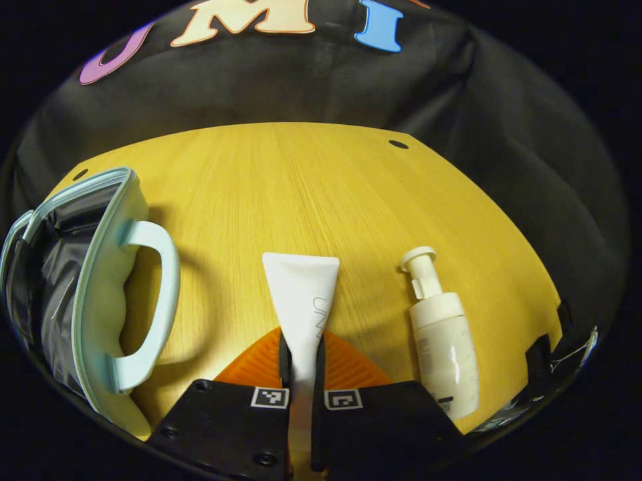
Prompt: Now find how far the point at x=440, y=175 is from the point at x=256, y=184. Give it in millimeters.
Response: 385

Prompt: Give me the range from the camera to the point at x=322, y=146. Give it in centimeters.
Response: 40.2

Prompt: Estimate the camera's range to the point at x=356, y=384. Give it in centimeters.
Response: 7.3

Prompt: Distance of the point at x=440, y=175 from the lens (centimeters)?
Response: 40.5

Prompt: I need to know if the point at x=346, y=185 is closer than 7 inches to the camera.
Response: no

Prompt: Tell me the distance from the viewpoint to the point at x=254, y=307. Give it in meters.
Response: 0.161

